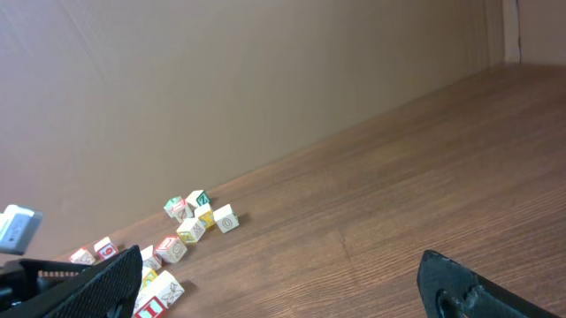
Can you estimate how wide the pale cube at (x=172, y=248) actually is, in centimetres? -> about 3.8 centimetres
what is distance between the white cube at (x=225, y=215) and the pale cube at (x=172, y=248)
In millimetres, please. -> about 96 millimetres
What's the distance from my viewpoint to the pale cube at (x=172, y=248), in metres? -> about 0.448 metres
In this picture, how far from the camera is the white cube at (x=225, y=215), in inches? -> about 18.1 inches
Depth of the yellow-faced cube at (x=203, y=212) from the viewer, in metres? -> about 0.497 metres
